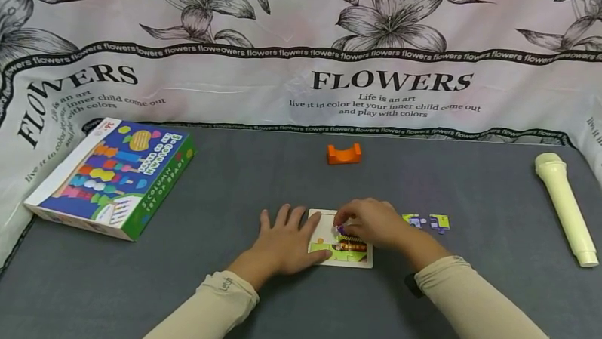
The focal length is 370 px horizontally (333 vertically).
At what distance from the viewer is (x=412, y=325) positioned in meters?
0.508

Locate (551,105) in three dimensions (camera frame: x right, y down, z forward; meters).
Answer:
(0.519, -0.147, 0.728)

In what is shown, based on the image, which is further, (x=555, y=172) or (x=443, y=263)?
(x=555, y=172)

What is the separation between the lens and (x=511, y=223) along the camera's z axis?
1.989 ft

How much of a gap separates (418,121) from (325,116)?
19.6 centimetres

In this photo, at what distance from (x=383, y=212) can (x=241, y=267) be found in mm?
212

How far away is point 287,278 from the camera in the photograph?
565 millimetres

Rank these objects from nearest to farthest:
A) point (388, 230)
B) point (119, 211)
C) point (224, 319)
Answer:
point (224, 319) → point (388, 230) → point (119, 211)

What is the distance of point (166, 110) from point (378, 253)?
518 mm

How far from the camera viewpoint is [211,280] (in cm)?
44.8

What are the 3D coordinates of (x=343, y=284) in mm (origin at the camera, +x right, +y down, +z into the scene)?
(65, 195, 553)

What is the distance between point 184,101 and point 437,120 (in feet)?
1.691

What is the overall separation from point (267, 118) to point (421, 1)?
1.229 feet

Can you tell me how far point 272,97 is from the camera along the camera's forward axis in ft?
2.397

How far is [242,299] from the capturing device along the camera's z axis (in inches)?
16.63

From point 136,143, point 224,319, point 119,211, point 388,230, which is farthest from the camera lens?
point 136,143

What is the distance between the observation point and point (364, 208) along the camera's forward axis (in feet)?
1.753

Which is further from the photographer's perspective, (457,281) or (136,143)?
(136,143)

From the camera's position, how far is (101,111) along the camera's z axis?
2.507 ft

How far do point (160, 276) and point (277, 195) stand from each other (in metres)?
0.236

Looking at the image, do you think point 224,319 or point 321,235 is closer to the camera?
point 224,319

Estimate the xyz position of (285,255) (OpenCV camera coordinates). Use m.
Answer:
(-0.021, 0.133, 0.510)

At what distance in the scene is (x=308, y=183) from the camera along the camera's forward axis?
0.689m
